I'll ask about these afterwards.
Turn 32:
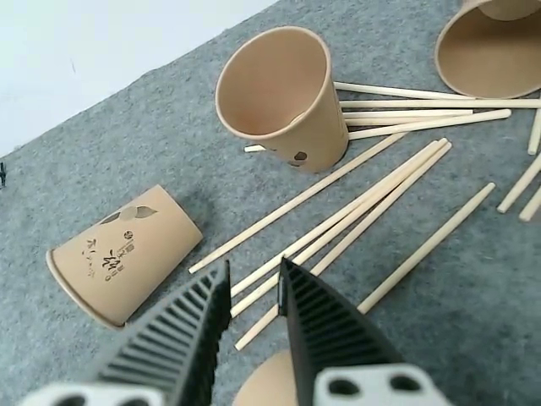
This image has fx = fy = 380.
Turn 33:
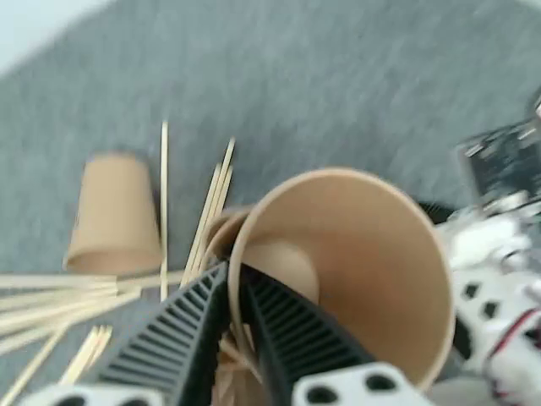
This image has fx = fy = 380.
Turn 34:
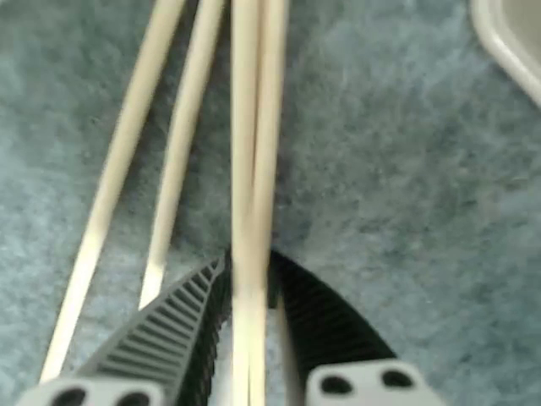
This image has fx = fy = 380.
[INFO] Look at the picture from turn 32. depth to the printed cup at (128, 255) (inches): 9.3
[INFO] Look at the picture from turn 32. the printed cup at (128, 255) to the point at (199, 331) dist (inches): 6.2
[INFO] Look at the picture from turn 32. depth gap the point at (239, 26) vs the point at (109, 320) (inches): 5.4
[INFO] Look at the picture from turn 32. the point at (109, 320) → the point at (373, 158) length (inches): 7.8
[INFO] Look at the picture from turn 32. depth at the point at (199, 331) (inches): 3.6
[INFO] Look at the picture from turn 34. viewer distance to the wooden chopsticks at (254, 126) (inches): 4.5
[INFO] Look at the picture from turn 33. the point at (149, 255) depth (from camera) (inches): 11.8
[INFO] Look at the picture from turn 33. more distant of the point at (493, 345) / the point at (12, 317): point at (12, 317)
